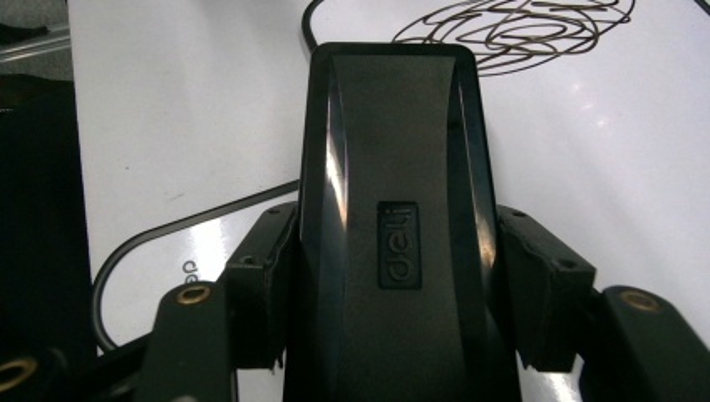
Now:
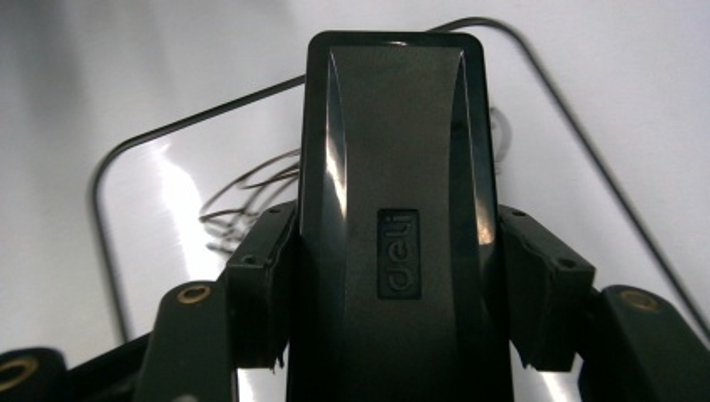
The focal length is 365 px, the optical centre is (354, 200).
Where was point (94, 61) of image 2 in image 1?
out of view
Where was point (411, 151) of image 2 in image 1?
moved
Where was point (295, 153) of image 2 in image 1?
[461, 6]
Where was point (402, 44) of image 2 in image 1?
moved
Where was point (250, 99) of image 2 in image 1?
out of view
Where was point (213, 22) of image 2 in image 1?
out of view
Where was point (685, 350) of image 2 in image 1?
on the gripper
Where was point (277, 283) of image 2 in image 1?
on the gripper
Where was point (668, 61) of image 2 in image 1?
out of view
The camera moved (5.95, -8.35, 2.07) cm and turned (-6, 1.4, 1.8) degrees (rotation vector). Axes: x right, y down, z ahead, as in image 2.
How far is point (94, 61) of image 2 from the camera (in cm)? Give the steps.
In image 1: out of view, so can't triangulate
Depth ≈ 13.8 cm
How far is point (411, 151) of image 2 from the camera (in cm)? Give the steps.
In image 1: it moved, so can't triangulate
Depth ≈ 8.4 cm
